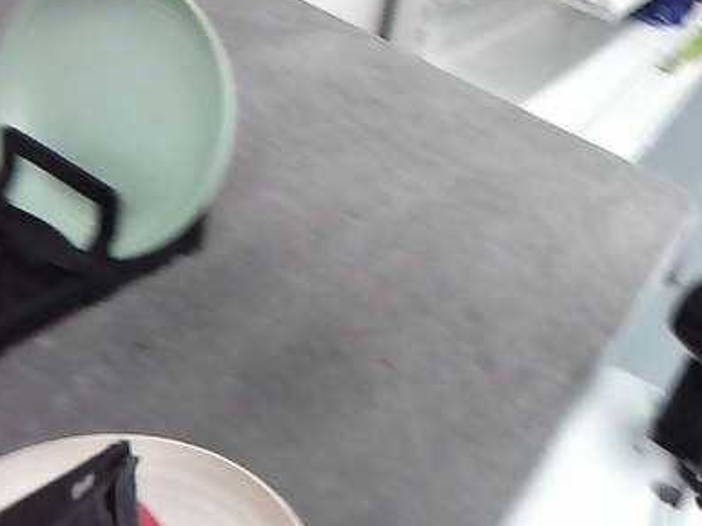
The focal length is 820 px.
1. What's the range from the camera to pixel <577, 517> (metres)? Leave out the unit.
0.519
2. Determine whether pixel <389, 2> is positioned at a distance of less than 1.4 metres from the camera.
no
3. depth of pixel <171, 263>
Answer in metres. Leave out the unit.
0.634
